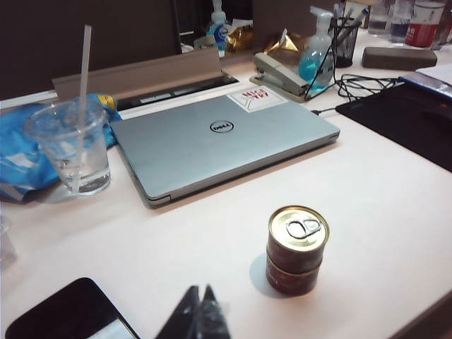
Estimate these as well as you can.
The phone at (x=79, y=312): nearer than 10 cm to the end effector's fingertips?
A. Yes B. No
B. No
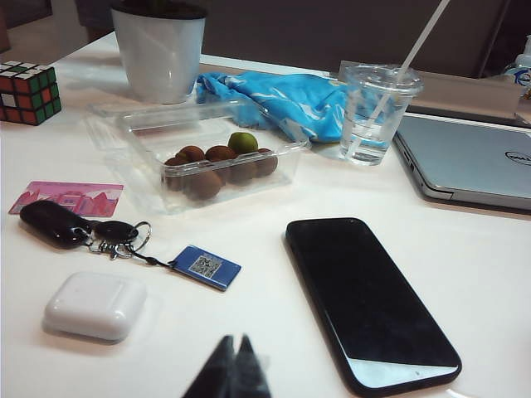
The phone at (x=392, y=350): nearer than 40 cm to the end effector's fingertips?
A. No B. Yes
B. Yes
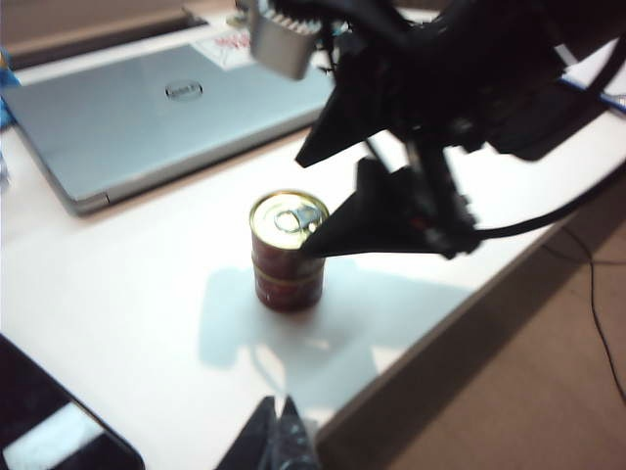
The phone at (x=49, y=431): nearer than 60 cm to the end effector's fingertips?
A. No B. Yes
B. Yes
